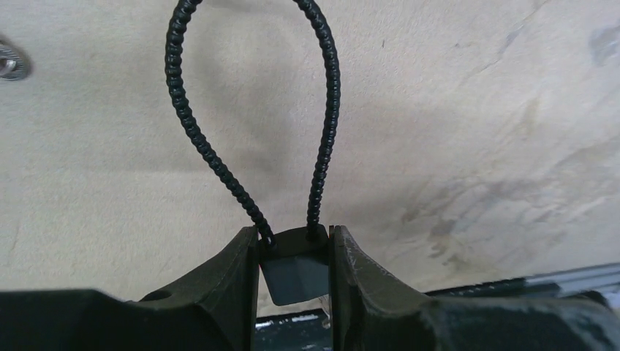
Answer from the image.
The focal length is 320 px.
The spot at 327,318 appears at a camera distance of 282 millimetres.
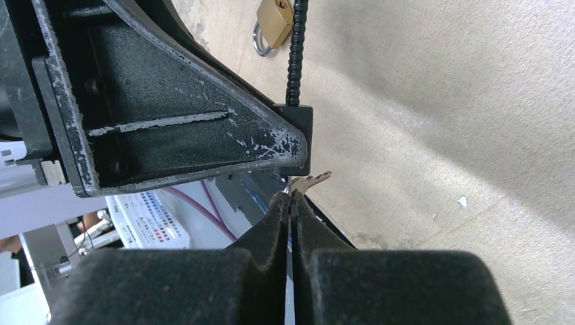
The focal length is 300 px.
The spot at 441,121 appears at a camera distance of 159 millimetres.
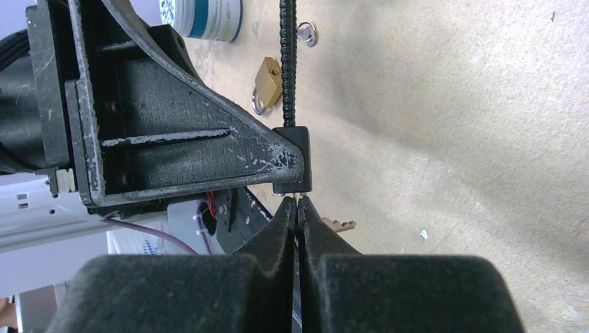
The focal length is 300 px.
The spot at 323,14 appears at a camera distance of 225 millimetres.
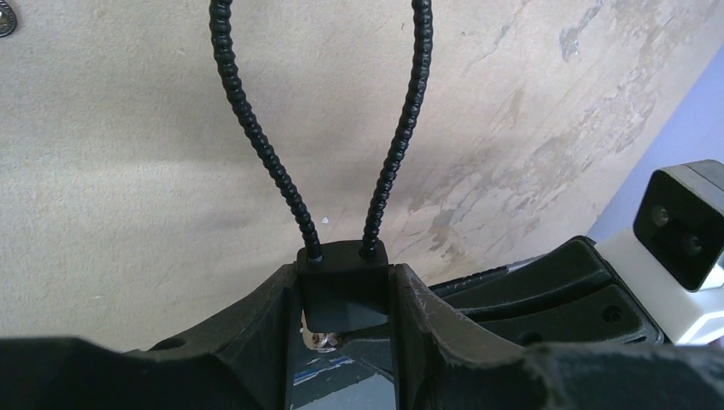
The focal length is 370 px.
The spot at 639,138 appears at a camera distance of 485 millimetres.
